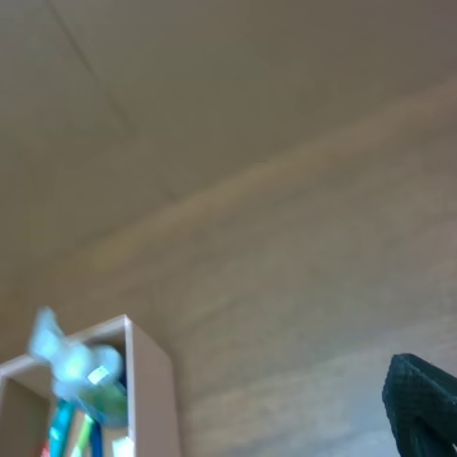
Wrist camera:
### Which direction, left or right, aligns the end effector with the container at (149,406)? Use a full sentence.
To center on the container at (149,406), the arm must translate left.

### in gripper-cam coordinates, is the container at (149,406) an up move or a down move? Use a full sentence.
In image space, the end effector points at the container at (149,406) after moving down.

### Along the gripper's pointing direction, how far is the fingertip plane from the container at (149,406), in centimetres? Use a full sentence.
Along where the gripper points, the separation between its tips and the container at (149,406) is 22.3 centimeters.

